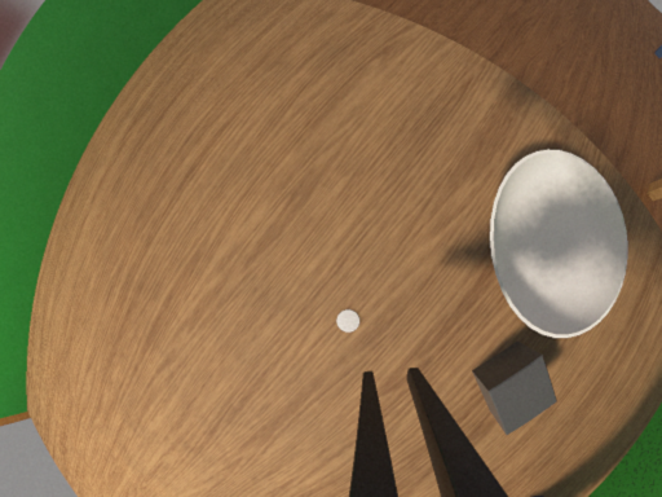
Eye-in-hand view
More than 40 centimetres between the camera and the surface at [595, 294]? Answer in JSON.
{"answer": false}

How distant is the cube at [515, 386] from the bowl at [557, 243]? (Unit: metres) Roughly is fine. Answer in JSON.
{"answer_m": 0.16}

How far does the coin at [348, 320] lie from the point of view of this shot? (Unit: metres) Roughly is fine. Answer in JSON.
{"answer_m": 0.27}

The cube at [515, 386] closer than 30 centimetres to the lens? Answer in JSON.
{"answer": true}

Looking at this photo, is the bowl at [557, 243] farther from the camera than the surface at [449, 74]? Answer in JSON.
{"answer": false}

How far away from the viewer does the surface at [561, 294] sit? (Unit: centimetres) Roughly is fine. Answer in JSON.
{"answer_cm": 22}

